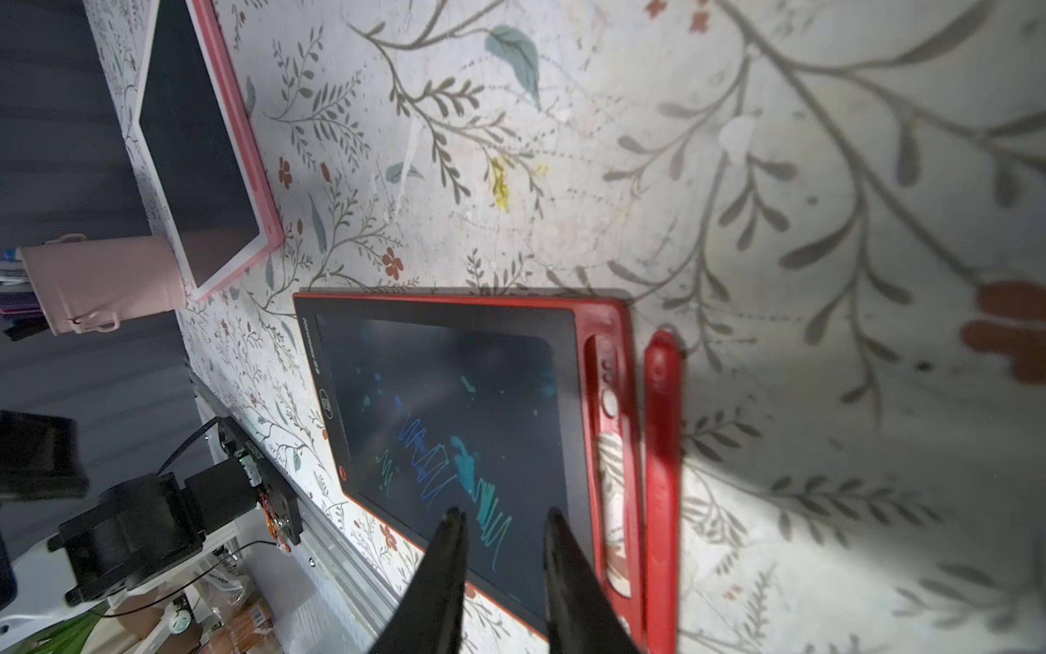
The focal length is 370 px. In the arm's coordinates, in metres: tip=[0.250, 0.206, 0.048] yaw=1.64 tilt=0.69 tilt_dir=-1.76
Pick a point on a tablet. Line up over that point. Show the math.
Tablet: pixel (470, 393)
Spot straight below the gripper: (577, 457)
Gap right in the image ≈ -0.049 m
Gap up in the image ≈ 0.006 m
Image right, in the arm's axes = (cos(yaw), sin(yaw)) = (cos(1.64), sin(1.64)) = (-0.069, 0.998)
Image up, in the arm's axes = (-sin(yaw), cos(yaw)) = (-0.998, -0.069)
Move = gap right × image right + gap up × image up = -0.049 × (-0.069, 0.998) + 0.006 × (-0.998, -0.069) = (-0.003, -0.049) m
Goal = tip + move = (0.250, 0.206) + (-0.003, -0.049) = (0.247, 0.157) m
Length of the move = √((-0.003)² + (-0.049)²) = 0.049 m
Lined up to begin with (within 0.02 m)? 0.049 ≥ 0.02, so no
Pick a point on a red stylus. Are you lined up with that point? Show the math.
Red stylus: pixel (662, 369)
Spot straight below the gripper: (577, 457)
Gap right in the image ≈ 0.024 m
Gap up in the image ≈ 0.036 m
Image right, in the arm's axes = (cos(yaw), sin(yaw)) = (cos(1.64), sin(1.64)) = (-0.069, 0.998)
Image up, in the arm's axes = (-sin(yaw), cos(yaw)) = (-0.998, -0.069)
Move = gap right × image right + gap up × image up = 0.024 × (-0.069, 0.998) + 0.036 × (-0.998, -0.069) = (-0.038, 0.021) m
Goal = tip + move = (0.250, 0.206) + (-0.038, 0.021) = (0.212, 0.227) m
Length of the move = √((-0.038)² + 0.021²) = 0.043 m
Lined up (within 0.02 m)? 0.043 ≥ 0.02, so no
